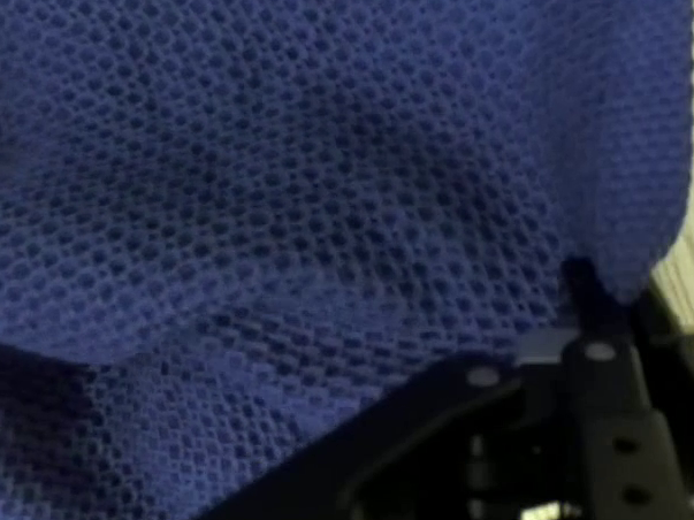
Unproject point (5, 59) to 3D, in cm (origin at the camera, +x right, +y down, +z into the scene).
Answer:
(-8.4, -5.0, 22.0)

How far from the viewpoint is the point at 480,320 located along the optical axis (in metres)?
0.174

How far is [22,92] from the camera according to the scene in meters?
0.221

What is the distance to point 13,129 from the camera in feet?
0.729

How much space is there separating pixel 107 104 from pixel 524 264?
11.2 centimetres

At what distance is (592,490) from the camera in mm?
87

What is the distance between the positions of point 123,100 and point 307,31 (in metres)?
0.050

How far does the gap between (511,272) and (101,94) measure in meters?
0.112

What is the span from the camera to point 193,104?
8.31 inches

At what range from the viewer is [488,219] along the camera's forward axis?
0.180 meters

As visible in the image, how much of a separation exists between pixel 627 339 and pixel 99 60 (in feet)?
0.494

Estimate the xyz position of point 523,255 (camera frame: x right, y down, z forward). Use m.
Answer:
(0.037, -0.001, 0.175)

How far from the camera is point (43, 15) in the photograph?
0.712 feet

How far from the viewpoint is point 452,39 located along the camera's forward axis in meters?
0.187

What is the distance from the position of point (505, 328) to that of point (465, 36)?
0.217 feet

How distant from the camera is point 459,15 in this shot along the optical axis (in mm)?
185

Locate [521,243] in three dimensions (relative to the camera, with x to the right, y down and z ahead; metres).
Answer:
(0.037, -0.004, 0.176)
